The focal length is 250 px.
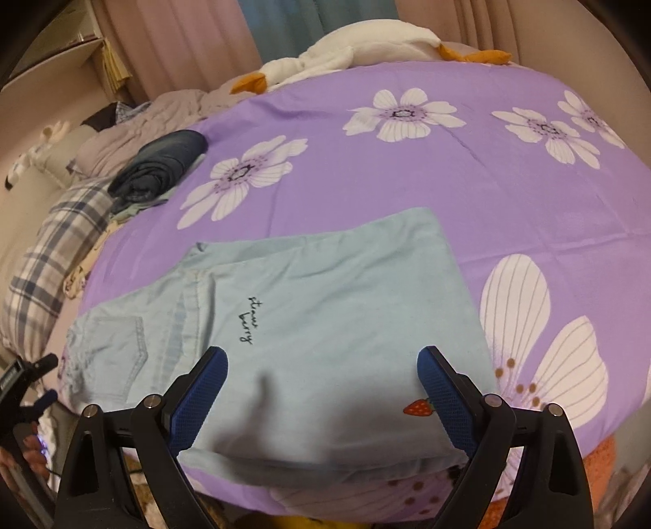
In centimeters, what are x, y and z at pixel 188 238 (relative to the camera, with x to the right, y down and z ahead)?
(-19.1, -5.7, 31.2)

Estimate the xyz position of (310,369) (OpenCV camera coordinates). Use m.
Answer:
(-0.009, 0.059, 0.158)

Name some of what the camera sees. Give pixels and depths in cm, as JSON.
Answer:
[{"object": "pants", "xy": [326, 318], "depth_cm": 17.2}]

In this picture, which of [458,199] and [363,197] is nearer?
[458,199]

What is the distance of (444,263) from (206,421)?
21.0cm

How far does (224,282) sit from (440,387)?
18.1 cm

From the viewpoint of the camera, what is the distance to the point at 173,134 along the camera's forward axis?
48.0 cm

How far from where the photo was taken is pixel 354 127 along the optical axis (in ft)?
1.282

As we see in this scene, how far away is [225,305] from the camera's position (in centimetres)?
19.5

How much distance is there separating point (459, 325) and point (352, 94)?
1.813 ft

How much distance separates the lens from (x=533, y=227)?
171mm

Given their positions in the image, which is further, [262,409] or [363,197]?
[363,197]

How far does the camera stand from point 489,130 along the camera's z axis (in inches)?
11.59

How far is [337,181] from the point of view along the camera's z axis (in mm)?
288

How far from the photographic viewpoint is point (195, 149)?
1.629ft

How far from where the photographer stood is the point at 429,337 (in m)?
0.148

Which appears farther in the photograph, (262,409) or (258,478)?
(262,409)

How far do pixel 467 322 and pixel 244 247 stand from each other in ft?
0.645
